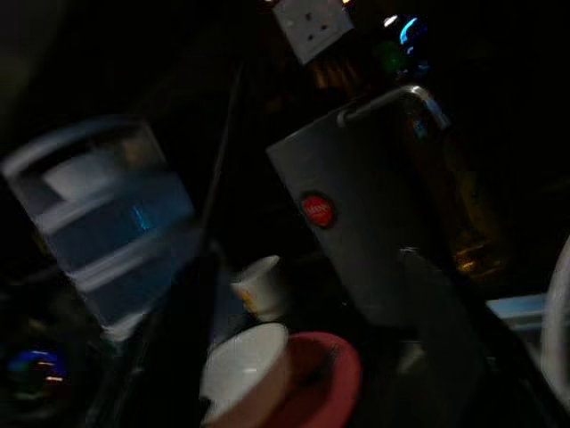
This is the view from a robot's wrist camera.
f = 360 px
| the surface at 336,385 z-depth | 0.344 m |
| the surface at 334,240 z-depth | 0.369 m |
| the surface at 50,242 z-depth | 0.543 m |
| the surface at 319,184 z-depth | 0.357 m |
